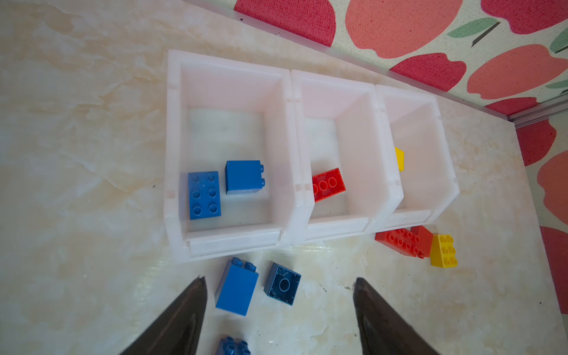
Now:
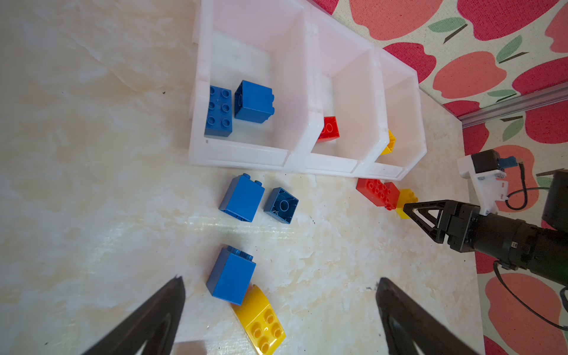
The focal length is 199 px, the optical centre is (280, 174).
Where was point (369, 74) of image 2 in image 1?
[372, 119]
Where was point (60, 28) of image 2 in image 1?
[60, 151]
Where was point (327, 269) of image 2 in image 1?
[346, 344]
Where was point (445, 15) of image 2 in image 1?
[468, 19]
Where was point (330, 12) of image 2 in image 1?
[328, 45]
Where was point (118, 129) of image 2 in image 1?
[112, 234]
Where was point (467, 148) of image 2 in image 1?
[527, 154]
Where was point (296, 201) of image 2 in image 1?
[298, 276]
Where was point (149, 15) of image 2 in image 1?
[137, 113]
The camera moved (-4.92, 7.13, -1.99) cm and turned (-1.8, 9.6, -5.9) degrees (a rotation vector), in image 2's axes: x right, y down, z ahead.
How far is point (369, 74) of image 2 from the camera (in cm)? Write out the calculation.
Match in image 1: (372, 119)
Lens distortion: small, but non-square pixels can throw off triangulation
Depth by eye ≈ 28.4 cm
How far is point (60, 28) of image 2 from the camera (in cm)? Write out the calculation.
Match in image 1: (60, 151)
Lens distortion: small, but non-square pixels can throw off triangulation
Depth by eye ≈ 17.7 cm
